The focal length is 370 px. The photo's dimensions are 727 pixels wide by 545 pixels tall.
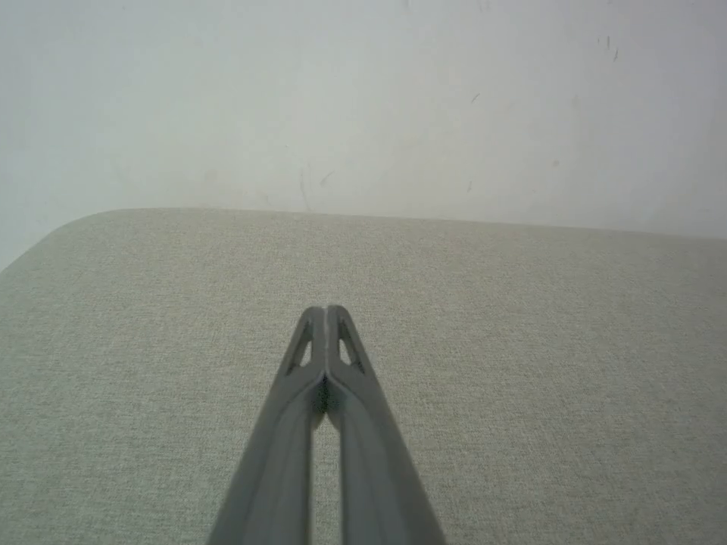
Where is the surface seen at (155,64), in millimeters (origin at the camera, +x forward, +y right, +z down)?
(461, -275, -276)

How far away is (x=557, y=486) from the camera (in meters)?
0.196

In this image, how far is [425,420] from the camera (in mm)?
216

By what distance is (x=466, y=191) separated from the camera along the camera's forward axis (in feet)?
2.010

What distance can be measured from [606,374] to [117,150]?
0.644 meters

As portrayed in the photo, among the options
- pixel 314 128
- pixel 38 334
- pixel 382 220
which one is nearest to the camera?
pixel 38 334

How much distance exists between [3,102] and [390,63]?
0.545 meters

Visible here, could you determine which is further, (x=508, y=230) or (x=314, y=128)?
(x=314, y=128)

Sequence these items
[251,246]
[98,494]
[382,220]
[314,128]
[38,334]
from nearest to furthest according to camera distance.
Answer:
[98,494] → [38,334] → [251,246] → [382,220] → [314,128]

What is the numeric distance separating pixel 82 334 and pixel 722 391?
1.446 feet

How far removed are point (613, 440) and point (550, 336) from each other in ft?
0.260

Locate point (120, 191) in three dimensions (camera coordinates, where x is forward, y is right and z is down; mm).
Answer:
(561, -390, -130)

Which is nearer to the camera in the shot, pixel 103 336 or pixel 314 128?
pixel 103 336

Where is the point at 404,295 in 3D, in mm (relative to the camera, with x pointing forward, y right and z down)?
(304, 31, 19)

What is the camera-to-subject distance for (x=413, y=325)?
0.277 metres

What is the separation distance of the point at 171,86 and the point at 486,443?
0.549m

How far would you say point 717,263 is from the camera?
42.7 centimetres

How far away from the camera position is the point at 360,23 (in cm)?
45.8

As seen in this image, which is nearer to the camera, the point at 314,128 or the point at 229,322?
the point at 229,322

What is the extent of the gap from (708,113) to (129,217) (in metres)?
0.826

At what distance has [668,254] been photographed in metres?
0.433

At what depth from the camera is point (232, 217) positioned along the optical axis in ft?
1.392

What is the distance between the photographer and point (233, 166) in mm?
555
